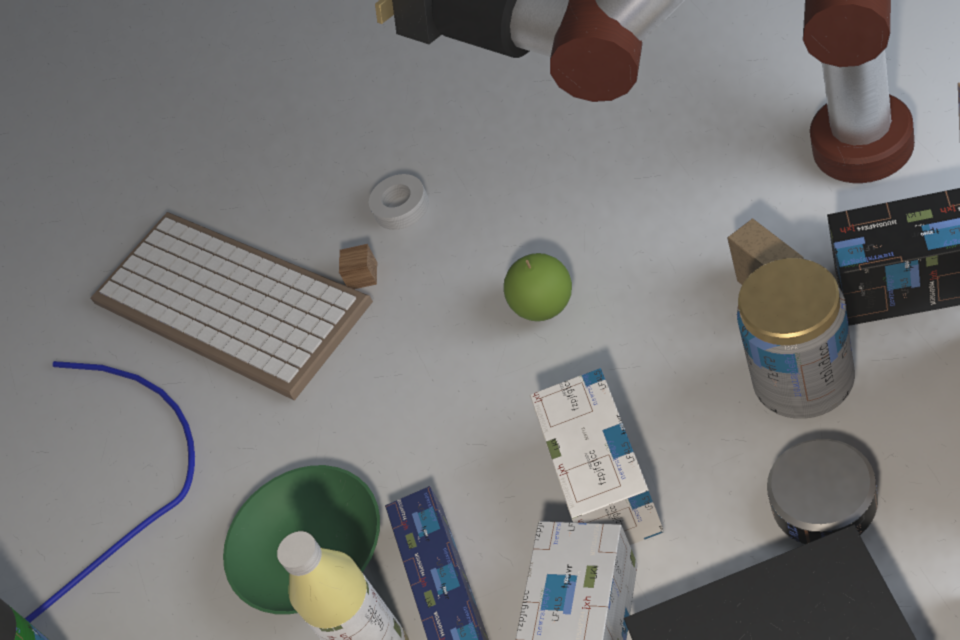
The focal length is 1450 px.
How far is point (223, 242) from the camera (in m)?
1.54
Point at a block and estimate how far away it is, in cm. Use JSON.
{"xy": [358, 266], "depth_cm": 144.8}
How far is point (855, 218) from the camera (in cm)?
125.1
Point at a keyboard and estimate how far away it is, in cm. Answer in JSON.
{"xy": [233, 303], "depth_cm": 148.4}
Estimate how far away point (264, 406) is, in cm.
141.3
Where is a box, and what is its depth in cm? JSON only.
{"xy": [595, 456], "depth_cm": 118.6}
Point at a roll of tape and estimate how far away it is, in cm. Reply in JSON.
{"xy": [403, 211], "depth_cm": 149.2}
